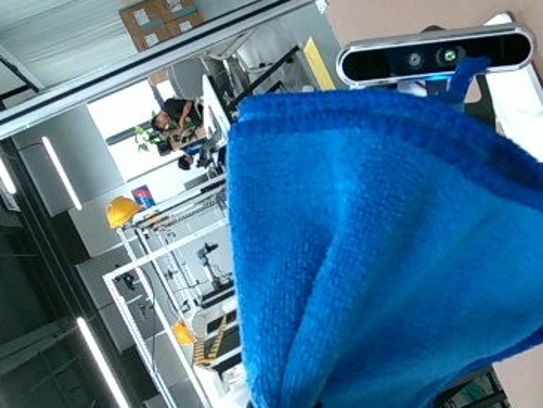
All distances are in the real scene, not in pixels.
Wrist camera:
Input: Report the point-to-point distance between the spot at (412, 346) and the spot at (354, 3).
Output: Around 1039 mm.
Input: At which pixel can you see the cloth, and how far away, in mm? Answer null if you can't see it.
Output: (393, 265), 156 mm
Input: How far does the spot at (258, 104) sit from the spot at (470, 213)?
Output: Around 65 mm.
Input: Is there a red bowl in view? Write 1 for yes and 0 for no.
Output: 0
